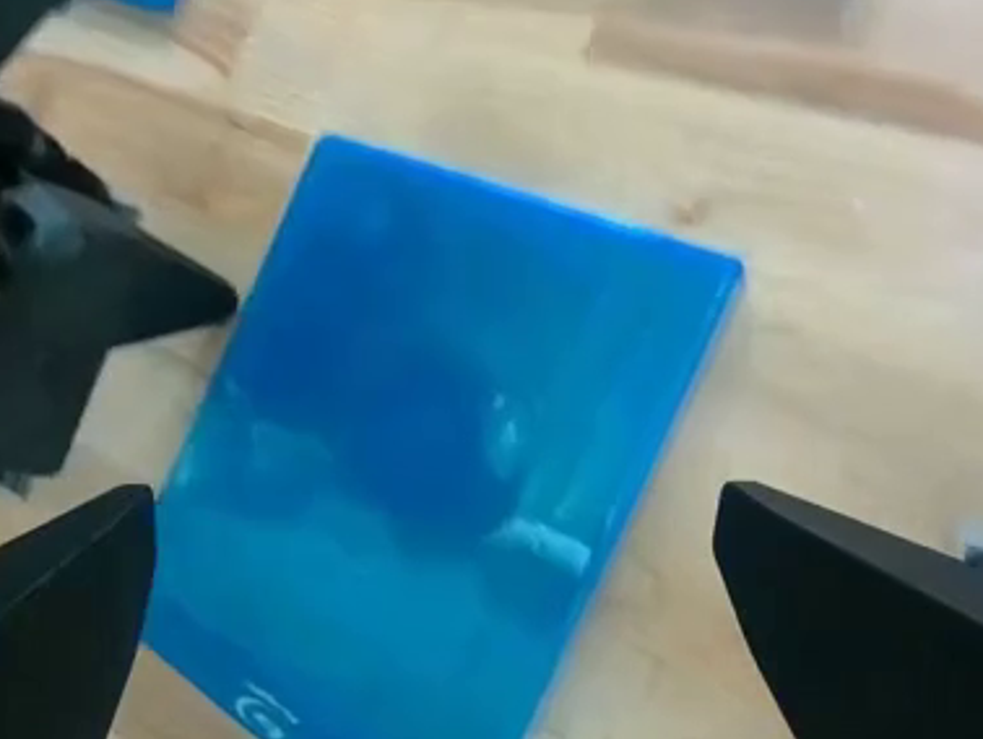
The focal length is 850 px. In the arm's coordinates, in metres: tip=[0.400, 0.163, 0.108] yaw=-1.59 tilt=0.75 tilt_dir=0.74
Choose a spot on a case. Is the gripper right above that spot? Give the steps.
Case: pixel (458, 571)
Going straight down, the gripper lands at: (680, 525)
Error right in the picture ≈ -0.056 m
Error up in the picture ≈ -0.013 m
Picture right, in the arm's axes = (cos(yaw), sin(yaw)) = (cos(-1.59), sin(-1.59)) = (-0.019, -1.000)
Picture up, in the arm's axes = (-sin(yaw), cos(yaw)) = (1.000, -0.019)
Move = error right × picture right + error up × picture up = -0.056 × (-0.019, -1.000) + (-0.013) × (1.000, -0.019) = (-0.012, 0.056) m
Target = tip + move = (0.400, 0.163) + (-0.012, 0.056) = (0.388, 0.219) m
Length of the move = √((-0.012)² + 0.056²) = 0.057 m
Lined up (within 0.02 m)? 0.057 ≥ 0.02, so no
